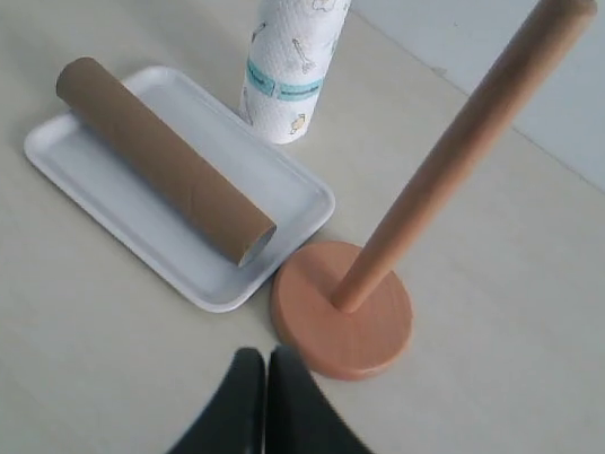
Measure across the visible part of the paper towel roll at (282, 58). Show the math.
True span ≈ 7.6 cm
Edge pixels: (250, 50), (326, 70)
Span in the image = sqrt((326 - 250)^2 + (70 - 50)^2) = 79 px
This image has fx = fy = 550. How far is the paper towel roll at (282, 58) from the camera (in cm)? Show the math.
Depth = focal length * true span / span in the image = 550 * 7.6 / 79 = 52.9 cm
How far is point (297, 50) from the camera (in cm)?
50.7
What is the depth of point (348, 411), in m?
0.455
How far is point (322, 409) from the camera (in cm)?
9.0
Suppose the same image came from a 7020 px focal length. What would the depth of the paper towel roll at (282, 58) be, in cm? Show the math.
Depth = focal length * true span / span in the image = 7020 * 7.6 / 79 = 675.3 cm
